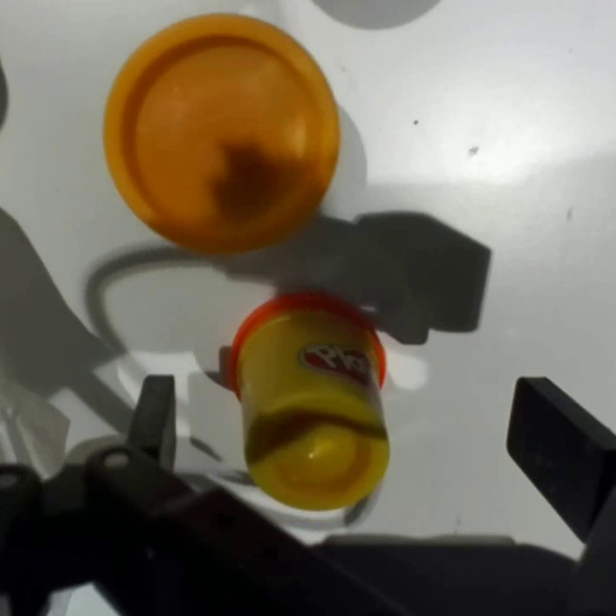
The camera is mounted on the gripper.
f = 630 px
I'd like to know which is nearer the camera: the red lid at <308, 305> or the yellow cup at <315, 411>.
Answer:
the yellow cup
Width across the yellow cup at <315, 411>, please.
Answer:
4 centimetres
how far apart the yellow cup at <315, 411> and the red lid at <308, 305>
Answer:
5 centimetres
